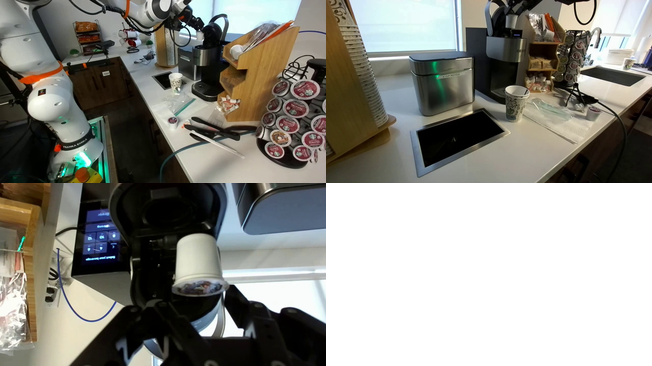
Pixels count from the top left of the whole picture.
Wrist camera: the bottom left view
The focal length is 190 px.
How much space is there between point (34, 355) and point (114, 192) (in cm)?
97.1

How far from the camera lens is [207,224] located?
221mm

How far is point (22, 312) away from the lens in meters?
0.255

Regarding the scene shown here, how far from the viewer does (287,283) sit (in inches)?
41.83

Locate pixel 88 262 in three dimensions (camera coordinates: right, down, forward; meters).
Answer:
(-0.104, -0.018, 0.257)

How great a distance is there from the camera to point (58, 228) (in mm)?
687

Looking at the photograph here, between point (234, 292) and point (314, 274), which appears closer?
point (234, 292)

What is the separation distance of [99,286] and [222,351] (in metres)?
0.248

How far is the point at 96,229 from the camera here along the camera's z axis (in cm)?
27.4

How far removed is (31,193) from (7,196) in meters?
0.037

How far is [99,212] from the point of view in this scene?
283 millimetres

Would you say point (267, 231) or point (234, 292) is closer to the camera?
point (234, 292)

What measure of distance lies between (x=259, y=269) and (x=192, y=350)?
101.2cm

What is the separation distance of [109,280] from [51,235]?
0.143 metres

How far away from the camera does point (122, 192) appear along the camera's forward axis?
0.526 ft

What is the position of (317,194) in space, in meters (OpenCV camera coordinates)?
(0.232, -0.122, 0.284)

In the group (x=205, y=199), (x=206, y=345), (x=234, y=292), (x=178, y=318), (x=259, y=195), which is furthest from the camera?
(x=259, y=195)

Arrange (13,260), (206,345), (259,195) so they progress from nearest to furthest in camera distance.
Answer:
(206,345), (13,260), (259,195)

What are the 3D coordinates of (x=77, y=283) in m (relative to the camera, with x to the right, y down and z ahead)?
(-0.417, 0.042, 0.900)

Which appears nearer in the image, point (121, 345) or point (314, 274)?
point (121, 345)

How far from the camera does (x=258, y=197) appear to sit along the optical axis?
29.1 cm

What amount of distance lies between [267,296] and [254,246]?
31.1 centimetres

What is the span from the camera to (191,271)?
156 mm
